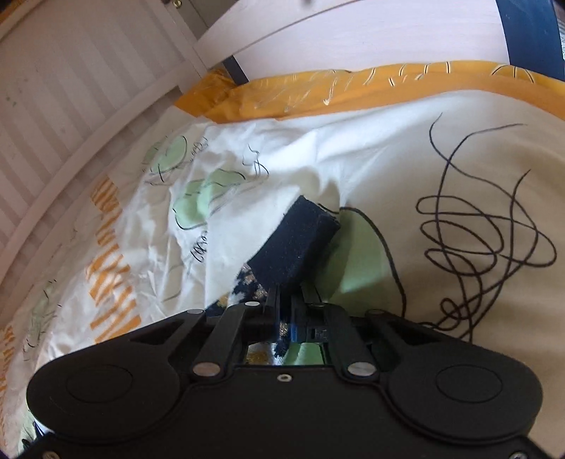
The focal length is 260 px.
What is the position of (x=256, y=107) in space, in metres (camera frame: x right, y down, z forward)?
(-0.050, -0.210, 0.415)

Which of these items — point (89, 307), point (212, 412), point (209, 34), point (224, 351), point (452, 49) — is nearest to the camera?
point (212, 412)

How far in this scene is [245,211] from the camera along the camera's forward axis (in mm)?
219

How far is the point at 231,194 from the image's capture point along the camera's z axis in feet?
0.828

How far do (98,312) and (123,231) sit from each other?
14.2 centimetres

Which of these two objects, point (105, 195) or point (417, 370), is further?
point (105, 195)

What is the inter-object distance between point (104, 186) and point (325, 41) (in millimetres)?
767

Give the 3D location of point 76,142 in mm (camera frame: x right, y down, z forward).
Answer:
(-795, -336, 721)

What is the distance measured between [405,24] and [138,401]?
1.378ft

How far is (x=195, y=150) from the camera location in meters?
0.452

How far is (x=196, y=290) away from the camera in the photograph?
0.216m

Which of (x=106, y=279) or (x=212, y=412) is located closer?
(x=212, y=412)

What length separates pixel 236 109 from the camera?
48.1 centimetres

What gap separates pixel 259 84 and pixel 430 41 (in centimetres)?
36.3

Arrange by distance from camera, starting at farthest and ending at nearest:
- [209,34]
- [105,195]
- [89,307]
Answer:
1. [105,195]
2. [209,34]
3. [89,307]

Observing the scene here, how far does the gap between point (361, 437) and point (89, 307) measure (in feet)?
1.406

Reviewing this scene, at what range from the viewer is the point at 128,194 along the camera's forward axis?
1.818ft

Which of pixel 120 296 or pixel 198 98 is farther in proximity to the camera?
pixel 198 98

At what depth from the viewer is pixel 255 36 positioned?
0.473 metres

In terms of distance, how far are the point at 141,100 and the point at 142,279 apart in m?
0.812

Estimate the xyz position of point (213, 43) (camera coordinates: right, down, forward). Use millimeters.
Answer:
(-212, -548, 611)

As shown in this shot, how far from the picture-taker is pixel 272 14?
38.4cm

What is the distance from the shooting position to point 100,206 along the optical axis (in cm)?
67.8
